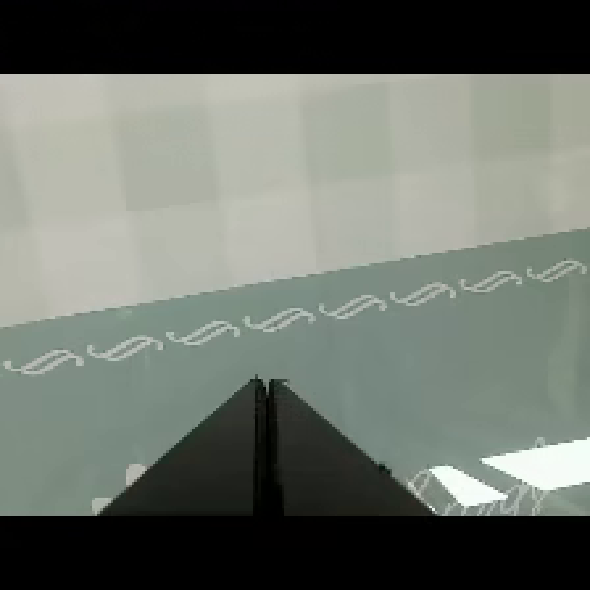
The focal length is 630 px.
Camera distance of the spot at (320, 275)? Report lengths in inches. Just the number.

11.5

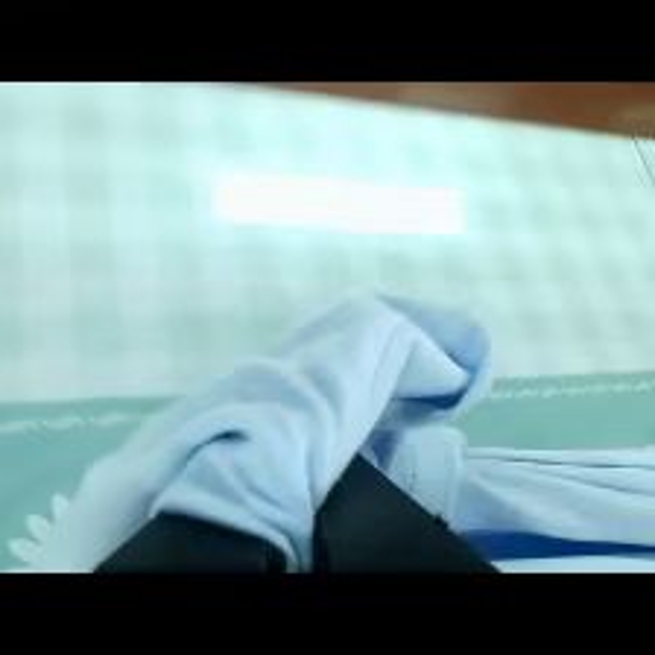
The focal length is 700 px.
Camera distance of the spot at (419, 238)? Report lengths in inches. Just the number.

29.4

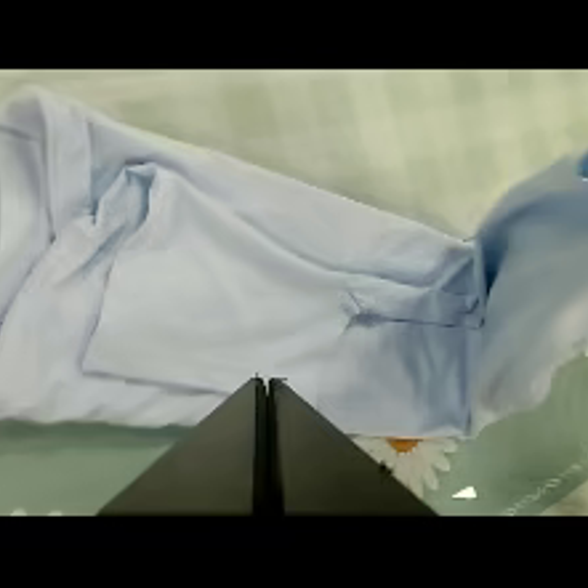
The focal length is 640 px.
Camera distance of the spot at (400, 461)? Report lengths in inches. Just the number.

20.3

